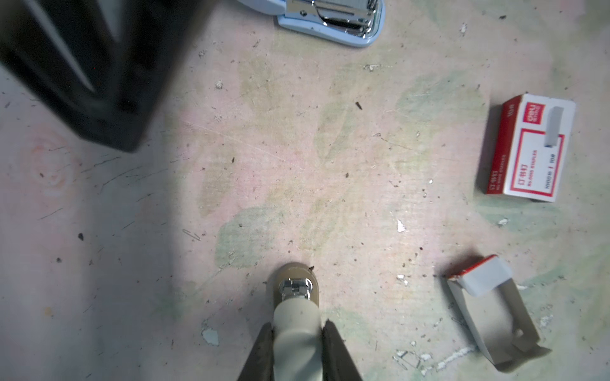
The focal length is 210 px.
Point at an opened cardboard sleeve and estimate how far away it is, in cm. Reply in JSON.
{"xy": [488, 310], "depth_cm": 12.9}
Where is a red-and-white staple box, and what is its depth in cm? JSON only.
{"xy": [528, 148], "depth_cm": 11.7}
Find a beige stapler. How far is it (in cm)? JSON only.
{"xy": [297, 306], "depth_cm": 9.6}
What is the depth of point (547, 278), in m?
0.135
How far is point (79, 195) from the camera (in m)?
0.134
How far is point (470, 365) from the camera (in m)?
0.139
